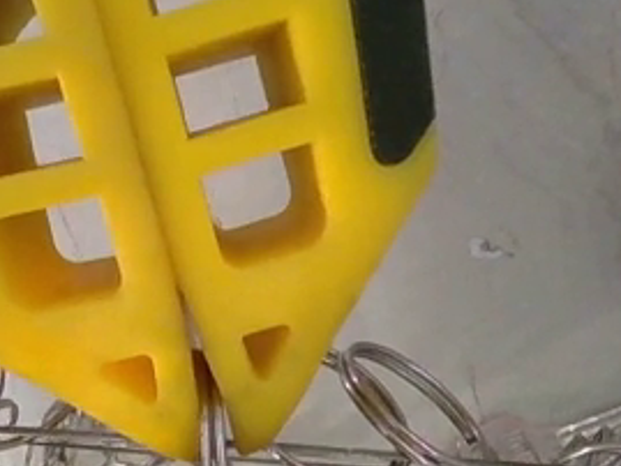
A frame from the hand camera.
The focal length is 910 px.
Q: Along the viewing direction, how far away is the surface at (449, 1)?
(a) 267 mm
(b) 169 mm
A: a
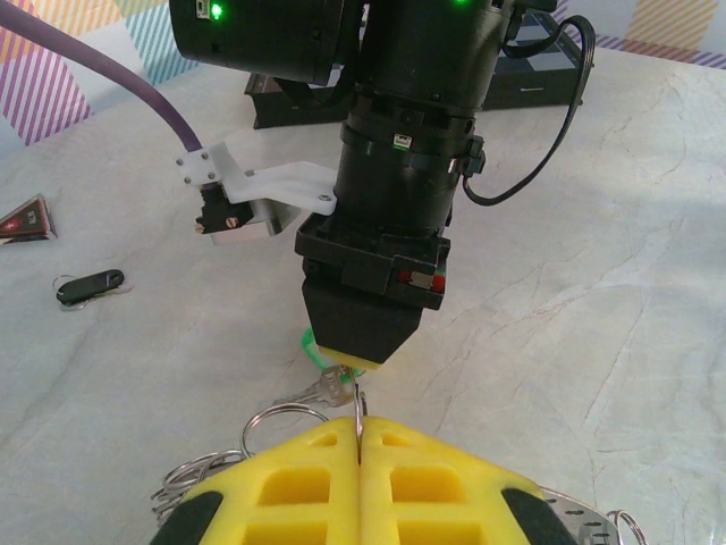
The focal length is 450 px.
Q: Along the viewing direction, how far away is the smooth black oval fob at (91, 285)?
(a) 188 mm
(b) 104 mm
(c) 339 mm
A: c
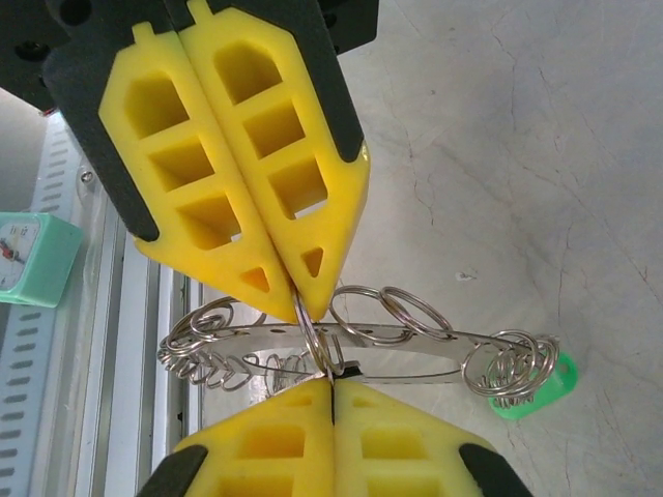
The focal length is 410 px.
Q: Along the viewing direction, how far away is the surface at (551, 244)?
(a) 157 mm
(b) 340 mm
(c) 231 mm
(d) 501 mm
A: c
